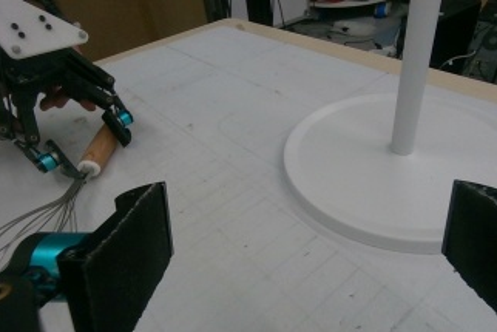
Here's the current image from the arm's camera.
The wooden handle @ x=102, y=145 has a width of 2.3 centimetres.
The range from the camera to the white stand @ x=372, y=190 is 25.6 centimetres.
The distance between the lens and the whisk @ x=51, y=218 is 29.0 centimetres.
The wooden handle @ x=102, y=145 sits 33.9 centimetres from the camera.
